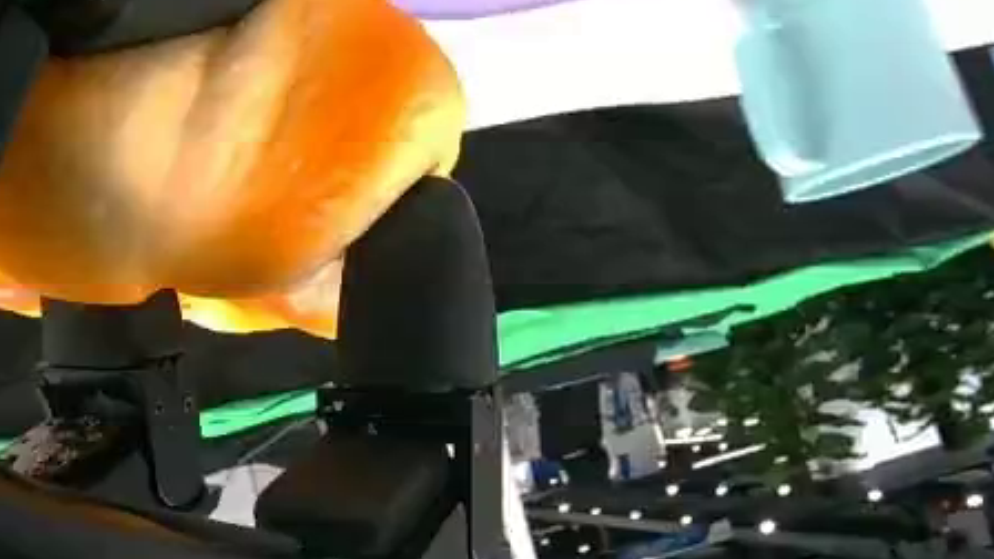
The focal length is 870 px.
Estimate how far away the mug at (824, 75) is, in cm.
34.2
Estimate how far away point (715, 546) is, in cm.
542.3
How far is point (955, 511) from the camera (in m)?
4.42
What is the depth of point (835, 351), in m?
4.19
